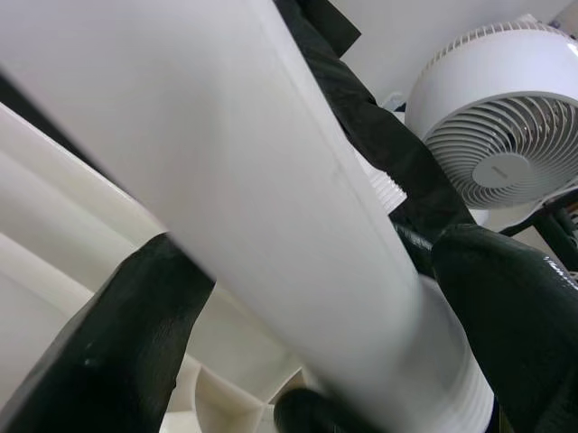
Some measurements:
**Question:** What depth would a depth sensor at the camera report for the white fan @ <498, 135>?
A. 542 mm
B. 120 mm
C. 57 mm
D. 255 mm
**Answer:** A. 542 mm

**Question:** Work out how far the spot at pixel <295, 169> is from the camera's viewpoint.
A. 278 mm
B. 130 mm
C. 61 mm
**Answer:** C. 61 mm

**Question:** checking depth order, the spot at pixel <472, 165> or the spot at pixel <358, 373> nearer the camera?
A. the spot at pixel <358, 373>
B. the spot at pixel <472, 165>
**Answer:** A. the spot at pixel <358, 373>

